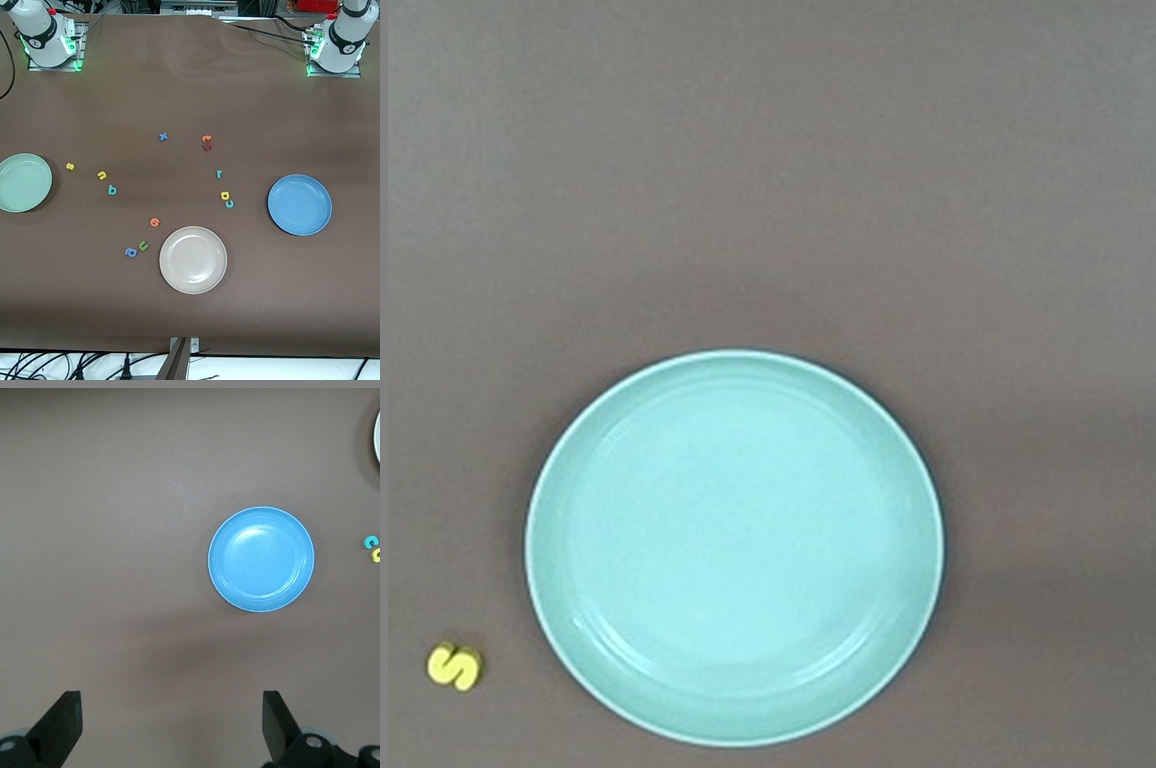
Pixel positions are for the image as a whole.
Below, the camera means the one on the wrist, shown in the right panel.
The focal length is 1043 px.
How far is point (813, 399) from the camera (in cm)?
49.4
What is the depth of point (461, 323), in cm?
48.7
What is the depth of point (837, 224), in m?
0.48
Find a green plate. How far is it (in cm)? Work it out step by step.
Location: (738, 546)
Opposite edges: (525, 549), (944, 549)
Apparent span = 944 − 525 = 419 px
Physical span ≈ 19.9 cm
Distance = focal length × physical span ÷ apparent span = 1043 × 19.9 ÷ 419 = 49.5 cm
